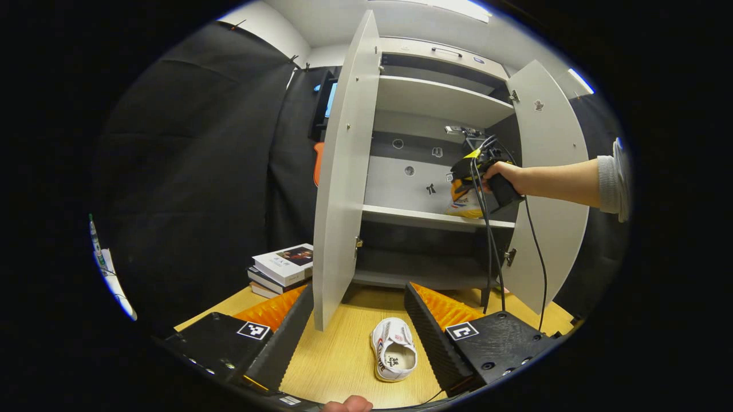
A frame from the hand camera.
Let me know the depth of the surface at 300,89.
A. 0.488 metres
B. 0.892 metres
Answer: B
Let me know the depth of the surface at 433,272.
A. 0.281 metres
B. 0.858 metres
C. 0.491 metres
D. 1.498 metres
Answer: C
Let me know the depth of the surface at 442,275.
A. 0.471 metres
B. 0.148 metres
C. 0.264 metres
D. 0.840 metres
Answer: A
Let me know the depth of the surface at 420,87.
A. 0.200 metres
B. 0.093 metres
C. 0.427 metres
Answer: C
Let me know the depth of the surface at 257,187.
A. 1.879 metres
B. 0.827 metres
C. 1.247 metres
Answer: B
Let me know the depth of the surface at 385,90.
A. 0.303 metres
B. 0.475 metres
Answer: B
